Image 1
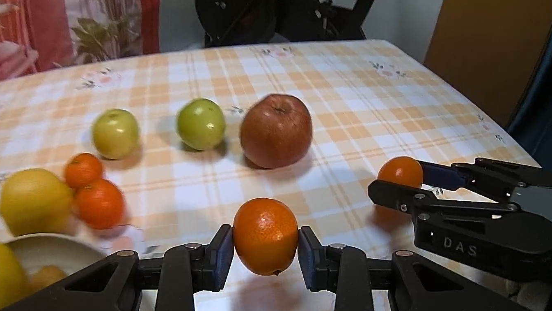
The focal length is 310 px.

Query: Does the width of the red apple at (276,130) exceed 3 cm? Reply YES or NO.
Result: YES.
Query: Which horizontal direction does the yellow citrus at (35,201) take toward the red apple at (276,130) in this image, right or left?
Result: right
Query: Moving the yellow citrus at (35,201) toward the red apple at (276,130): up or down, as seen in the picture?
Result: up
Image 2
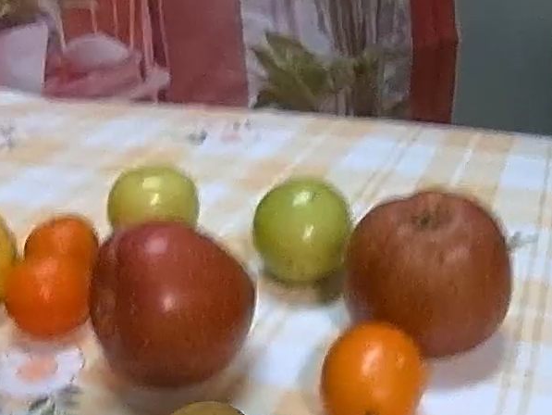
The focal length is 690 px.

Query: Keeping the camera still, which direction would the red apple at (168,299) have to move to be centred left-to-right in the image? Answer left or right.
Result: right
